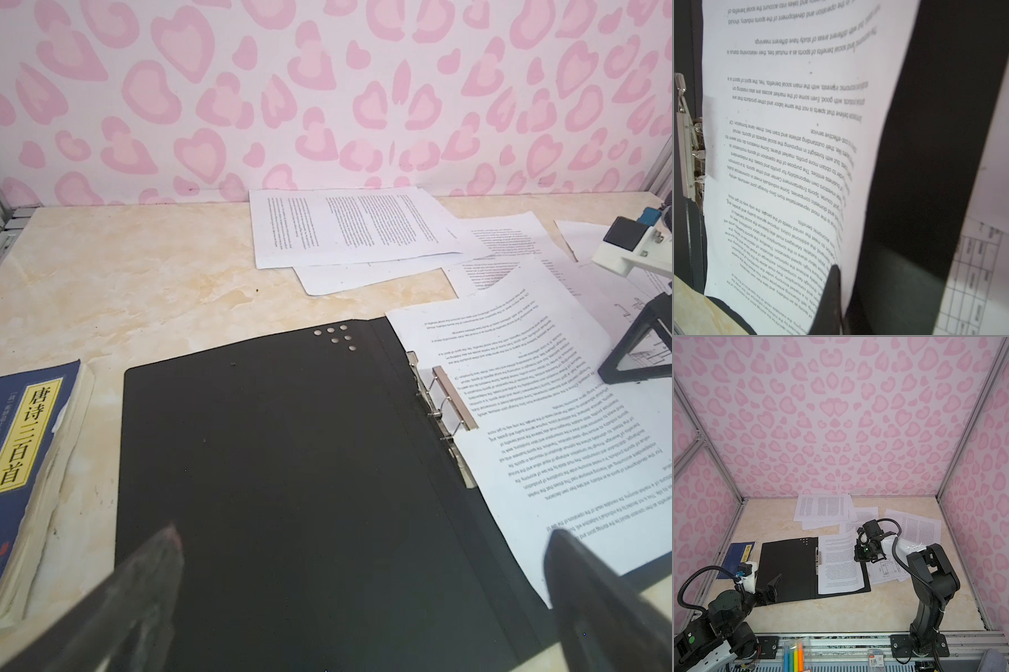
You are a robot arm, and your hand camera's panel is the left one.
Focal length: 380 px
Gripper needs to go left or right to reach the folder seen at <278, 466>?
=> left
